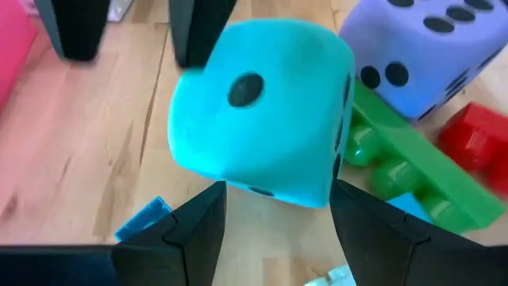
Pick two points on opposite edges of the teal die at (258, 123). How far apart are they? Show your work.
Actual span ≈ 7.4 cm
Endpoints: (239, 186), (290, 20)
Span in pixels = √((290 - 239)² + (186 - 20)²) = 174 px
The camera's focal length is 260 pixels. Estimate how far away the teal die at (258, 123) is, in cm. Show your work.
Depth = focal length · actual span / span in pixels = 260 · 7.4 / 174 = 11.1 cm
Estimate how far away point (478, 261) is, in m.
0.043
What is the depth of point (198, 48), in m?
0.072
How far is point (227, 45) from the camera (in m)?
0.114
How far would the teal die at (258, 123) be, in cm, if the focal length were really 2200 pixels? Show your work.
Depth = focal length · actual span / span in pixels = 2200 · 7.4 / 174 = 93.6 cm
